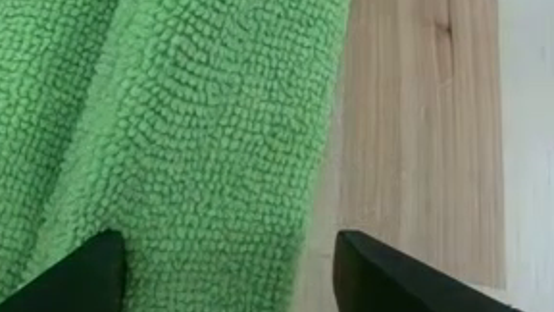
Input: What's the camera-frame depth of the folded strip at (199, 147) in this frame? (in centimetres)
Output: ~11.1 centimetres
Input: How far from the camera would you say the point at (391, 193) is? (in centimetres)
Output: ~14.3 centimetres
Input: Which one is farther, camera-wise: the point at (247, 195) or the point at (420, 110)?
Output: the point at (420, 110)
